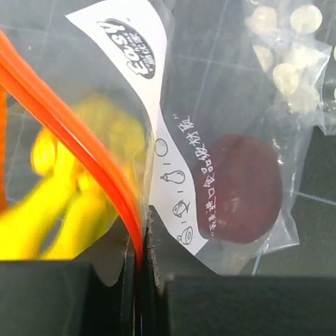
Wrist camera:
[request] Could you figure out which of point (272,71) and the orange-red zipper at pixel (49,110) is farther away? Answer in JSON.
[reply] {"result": "point (272,71)"}
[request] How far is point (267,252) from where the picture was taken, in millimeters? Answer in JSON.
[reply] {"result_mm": 341}
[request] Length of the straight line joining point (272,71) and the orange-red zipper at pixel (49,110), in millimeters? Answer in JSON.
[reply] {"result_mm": 300}
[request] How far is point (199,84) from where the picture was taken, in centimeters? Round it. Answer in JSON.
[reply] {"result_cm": 36}
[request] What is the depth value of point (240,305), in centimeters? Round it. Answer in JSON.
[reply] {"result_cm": 3}
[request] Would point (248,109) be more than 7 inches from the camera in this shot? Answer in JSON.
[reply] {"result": true}
